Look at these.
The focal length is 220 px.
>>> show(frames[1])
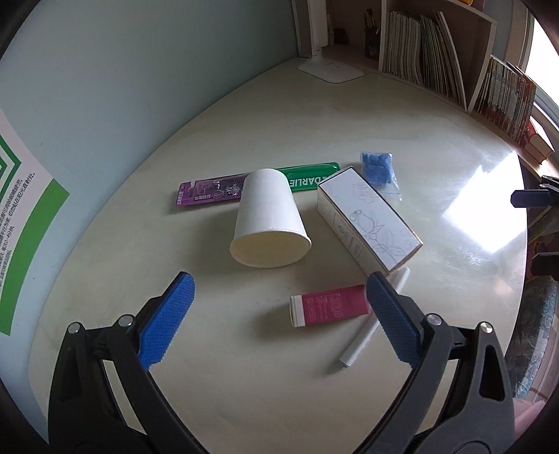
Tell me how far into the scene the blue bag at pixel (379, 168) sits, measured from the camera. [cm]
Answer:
24.6 cm
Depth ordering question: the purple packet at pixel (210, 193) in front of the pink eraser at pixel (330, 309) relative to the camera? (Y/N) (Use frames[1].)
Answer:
N
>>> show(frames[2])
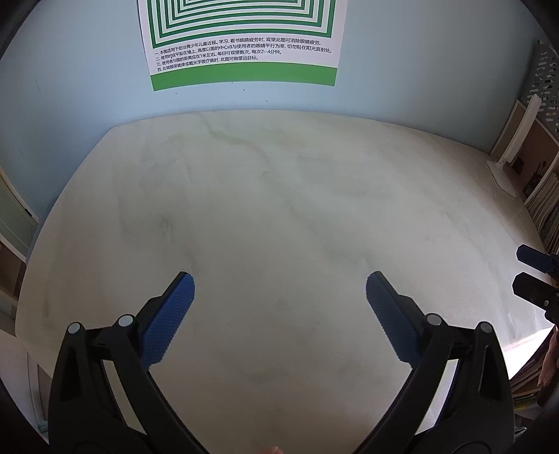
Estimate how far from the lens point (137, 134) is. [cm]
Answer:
41.7 cm
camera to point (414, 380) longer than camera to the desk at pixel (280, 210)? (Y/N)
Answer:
N
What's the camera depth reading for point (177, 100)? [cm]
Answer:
45.4 cm
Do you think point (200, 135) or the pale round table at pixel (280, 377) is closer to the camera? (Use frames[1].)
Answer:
The pale round table at pixel (280, 377)
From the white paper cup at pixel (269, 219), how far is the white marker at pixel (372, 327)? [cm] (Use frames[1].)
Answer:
14.3 cm
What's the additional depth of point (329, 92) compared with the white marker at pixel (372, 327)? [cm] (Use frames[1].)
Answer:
21.0 cm
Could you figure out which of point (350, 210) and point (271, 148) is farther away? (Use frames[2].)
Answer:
Point (271, 148)
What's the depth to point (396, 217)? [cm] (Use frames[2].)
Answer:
29.6 cm
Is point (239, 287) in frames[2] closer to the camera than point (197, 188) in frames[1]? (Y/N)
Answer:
Y
